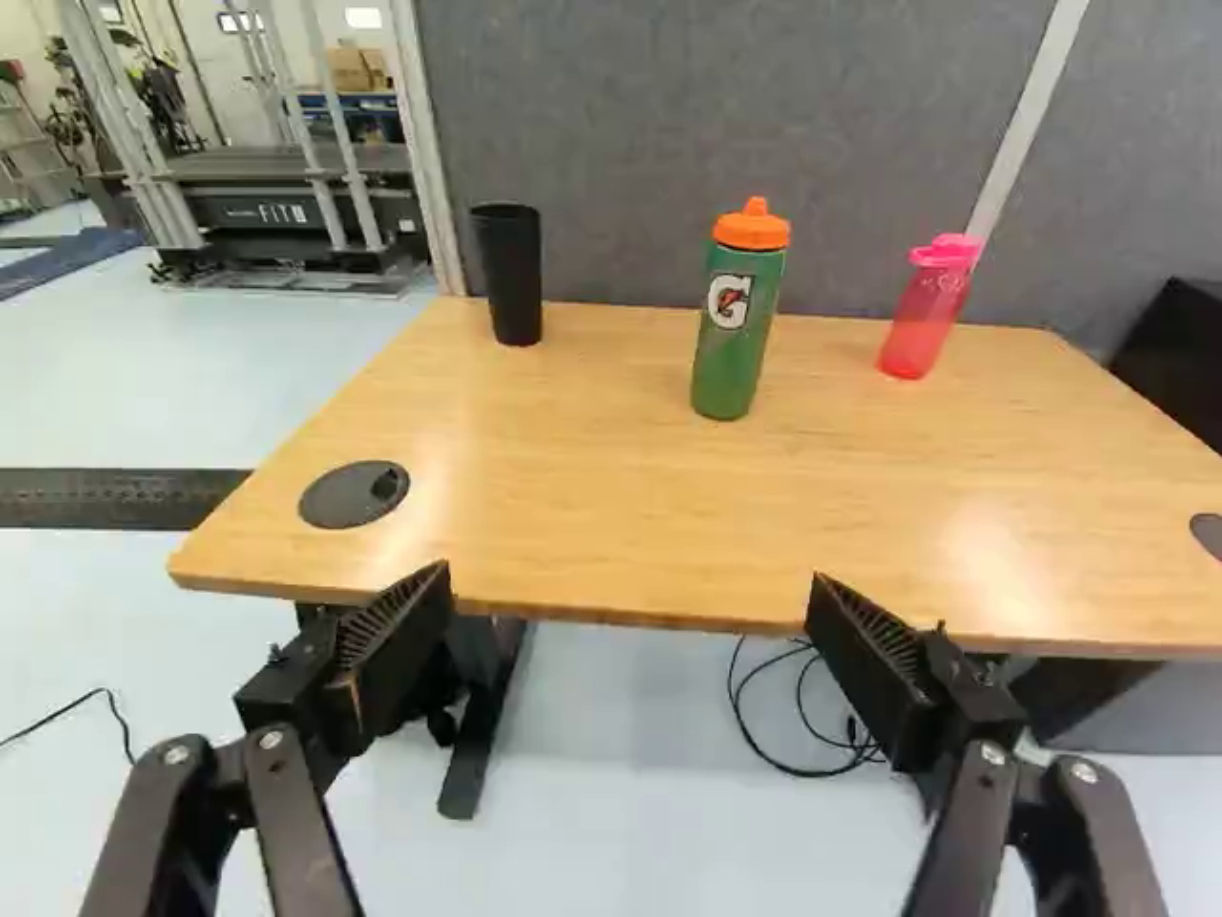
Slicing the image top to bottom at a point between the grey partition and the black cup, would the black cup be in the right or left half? left
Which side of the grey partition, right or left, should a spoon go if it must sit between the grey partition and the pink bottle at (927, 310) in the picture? right
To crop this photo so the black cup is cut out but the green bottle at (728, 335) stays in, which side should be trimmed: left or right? left
